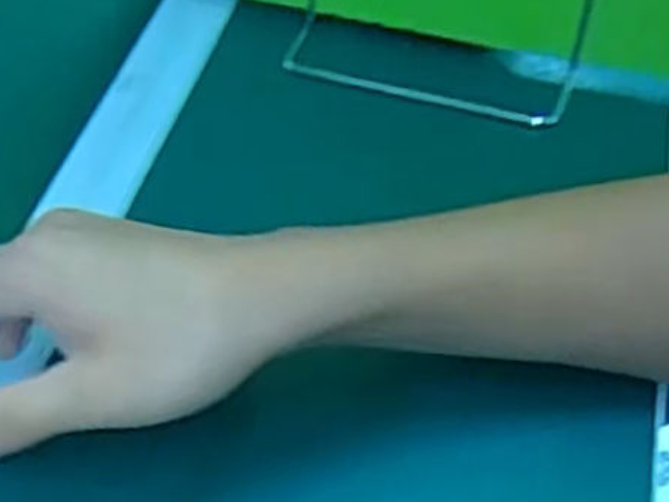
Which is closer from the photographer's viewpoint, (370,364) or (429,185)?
(370,364)

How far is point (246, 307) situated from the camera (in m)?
0.345

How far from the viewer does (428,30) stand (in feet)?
1.864

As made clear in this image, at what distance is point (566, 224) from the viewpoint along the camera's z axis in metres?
0.395

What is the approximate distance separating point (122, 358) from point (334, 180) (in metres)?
0.303

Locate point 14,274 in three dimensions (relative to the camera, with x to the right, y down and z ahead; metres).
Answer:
(-0.106, 0.008, 0.332)

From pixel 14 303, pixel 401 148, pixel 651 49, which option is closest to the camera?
pixel 14 303

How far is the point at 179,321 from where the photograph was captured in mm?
339

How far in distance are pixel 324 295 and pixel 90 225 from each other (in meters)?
0.084

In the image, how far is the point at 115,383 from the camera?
0.336 metres

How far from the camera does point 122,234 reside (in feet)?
1.162

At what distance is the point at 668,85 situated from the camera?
0.563 metres

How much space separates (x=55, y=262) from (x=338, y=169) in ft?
0.979

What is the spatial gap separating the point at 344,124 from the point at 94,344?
281mm

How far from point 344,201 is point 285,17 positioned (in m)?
0.116

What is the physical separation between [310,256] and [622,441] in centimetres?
14.9

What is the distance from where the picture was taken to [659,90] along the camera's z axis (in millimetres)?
567

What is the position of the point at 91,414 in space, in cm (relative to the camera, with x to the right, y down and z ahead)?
(-8.2, 5.5, 33.8)

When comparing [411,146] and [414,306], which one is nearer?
[414,306]

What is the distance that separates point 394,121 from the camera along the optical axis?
0.575 m

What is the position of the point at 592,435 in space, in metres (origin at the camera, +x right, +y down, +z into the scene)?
(0.099, 0.073, 0.416)

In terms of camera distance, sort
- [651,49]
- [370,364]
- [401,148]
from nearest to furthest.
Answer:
[370,364] → [651,49] → [401,148]

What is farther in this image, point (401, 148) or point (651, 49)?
point (401, 148)
